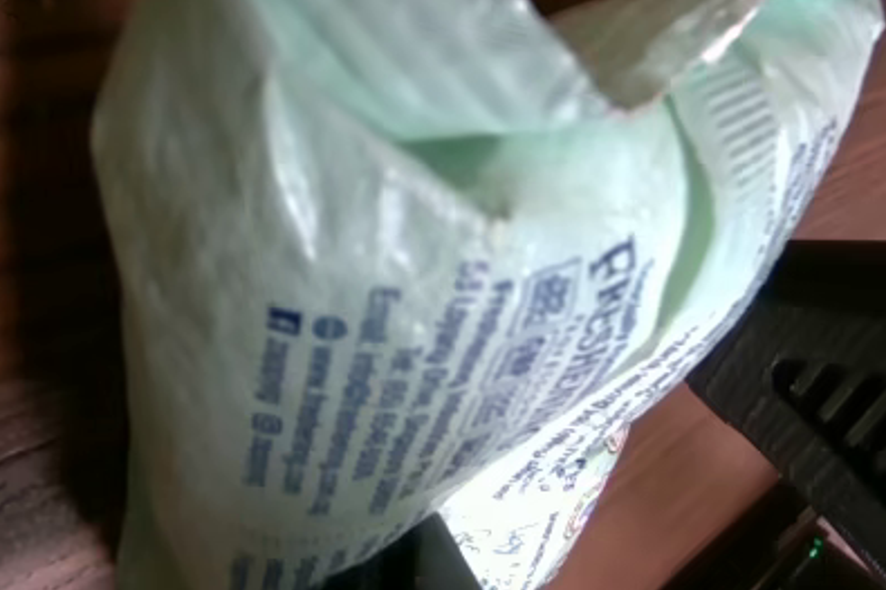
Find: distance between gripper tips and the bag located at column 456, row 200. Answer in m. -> Around 0.058 m
